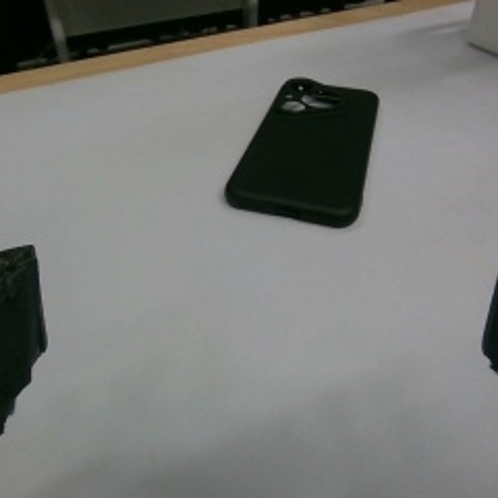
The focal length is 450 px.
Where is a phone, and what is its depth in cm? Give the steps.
Pixel: (306, 150)
Edges: (251, 139), (367, 161)
Apparent size = √((367 - 251)² + (161 - 139)²) = 118 px
Real size ≈ 7.5 cm
Distance from the camera = focal length × real size / apparent size = 450 × 7.5 / 118 = 28.6 cm
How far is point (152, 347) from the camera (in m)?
0.194
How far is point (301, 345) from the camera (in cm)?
19.4
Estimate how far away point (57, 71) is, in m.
0.461
